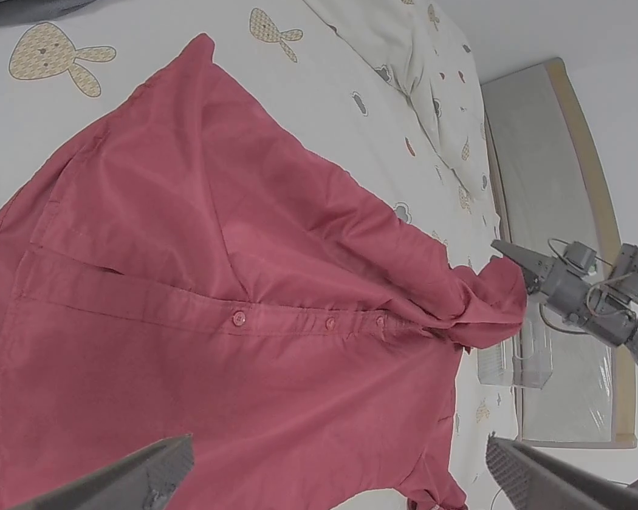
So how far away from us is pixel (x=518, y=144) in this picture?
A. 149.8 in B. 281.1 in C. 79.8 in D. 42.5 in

D

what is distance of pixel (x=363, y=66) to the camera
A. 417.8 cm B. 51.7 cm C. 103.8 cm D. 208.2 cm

B

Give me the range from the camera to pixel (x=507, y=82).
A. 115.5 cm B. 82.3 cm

A

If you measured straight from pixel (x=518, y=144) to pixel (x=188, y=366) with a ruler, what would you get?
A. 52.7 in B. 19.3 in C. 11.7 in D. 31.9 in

A

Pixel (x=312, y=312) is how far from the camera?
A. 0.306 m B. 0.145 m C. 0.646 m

A

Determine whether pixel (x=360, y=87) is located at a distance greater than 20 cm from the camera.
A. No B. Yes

B

